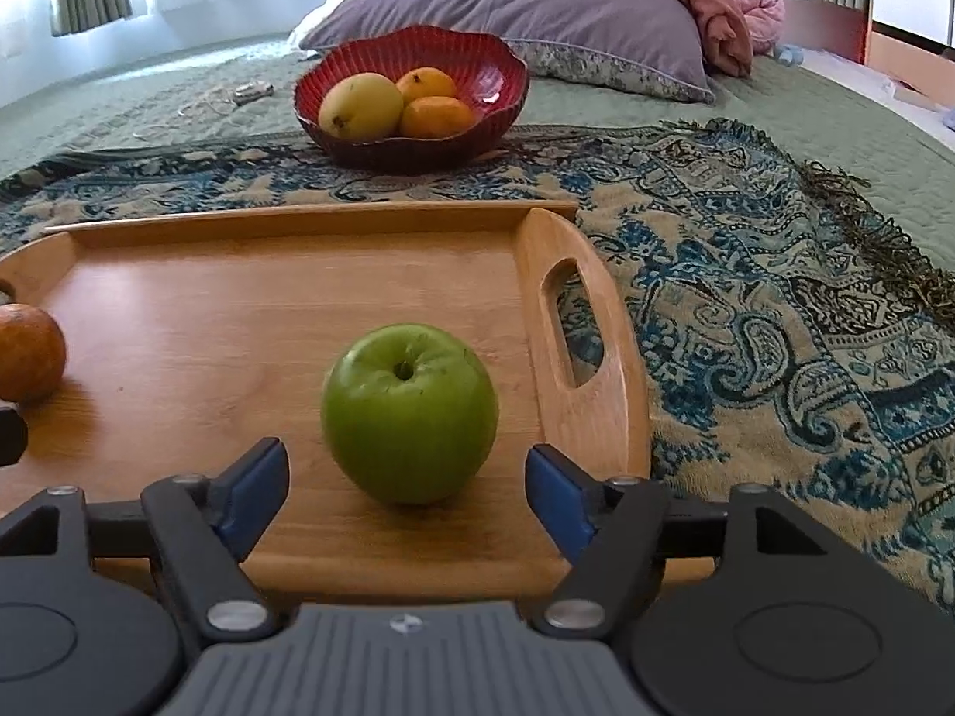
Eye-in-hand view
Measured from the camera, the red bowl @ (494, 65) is 520 mm away.
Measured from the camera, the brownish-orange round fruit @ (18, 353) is 217 mm away.
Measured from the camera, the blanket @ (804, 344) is 240 mm away.
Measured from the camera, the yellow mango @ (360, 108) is 463 mm away.
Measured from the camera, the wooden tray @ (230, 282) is 322 mm away.
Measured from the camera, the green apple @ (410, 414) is 167 mm away.
